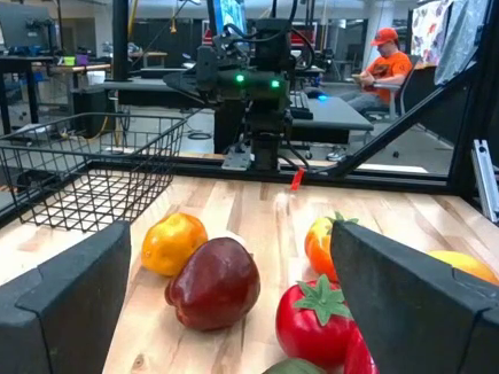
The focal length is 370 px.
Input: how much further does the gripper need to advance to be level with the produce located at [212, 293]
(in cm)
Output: ~17 cm.
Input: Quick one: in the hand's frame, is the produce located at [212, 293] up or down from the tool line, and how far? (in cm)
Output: 15 cm down.
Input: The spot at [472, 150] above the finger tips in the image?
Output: Yes.
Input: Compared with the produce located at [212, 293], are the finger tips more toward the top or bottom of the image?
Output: Top.
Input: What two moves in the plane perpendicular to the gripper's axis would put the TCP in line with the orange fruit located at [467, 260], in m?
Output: 0.25 m right, 0.15 m down.
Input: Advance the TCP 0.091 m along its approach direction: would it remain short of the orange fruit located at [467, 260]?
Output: Yes.
